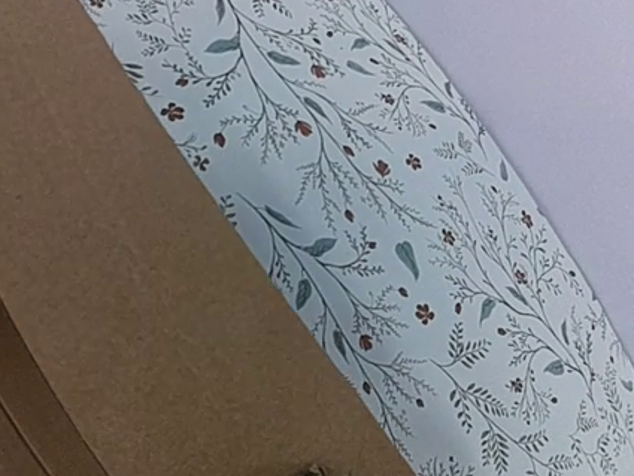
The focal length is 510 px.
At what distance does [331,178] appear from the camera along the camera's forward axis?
15.31 inches

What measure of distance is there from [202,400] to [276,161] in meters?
0.295

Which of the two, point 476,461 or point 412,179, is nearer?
point 476,461

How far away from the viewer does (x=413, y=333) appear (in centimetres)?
36.1

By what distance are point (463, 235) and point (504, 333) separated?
93 millimetres

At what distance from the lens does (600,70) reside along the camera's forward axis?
417 millimetres

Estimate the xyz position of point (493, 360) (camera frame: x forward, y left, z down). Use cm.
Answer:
(38.7, -14.2, 9.9)

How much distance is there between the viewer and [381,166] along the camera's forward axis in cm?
42.1

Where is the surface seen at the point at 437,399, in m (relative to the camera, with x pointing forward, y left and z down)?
(0.346, -0.086, 0.115)

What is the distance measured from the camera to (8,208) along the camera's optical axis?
8.3cm

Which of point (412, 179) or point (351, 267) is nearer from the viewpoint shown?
point (351, 267)

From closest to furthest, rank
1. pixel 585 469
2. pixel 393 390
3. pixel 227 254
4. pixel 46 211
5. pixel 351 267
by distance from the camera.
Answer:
pixel 46 211
pixel 227 254
pixel 393 390
pixel 351 267
pixel 585 469

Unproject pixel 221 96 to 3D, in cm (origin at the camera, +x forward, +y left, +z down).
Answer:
(37.4, 7.3, -10.8)

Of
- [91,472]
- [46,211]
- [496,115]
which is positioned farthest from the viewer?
[496,115]

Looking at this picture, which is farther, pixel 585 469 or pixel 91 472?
pixel 585 469

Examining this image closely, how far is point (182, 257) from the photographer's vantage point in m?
0.105

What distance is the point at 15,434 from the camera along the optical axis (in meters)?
0.203

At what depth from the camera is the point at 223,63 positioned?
390mm

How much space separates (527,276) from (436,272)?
0.117m

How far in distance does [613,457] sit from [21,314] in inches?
20.41

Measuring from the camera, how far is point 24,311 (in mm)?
77

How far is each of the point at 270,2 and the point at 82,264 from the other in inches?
17.06
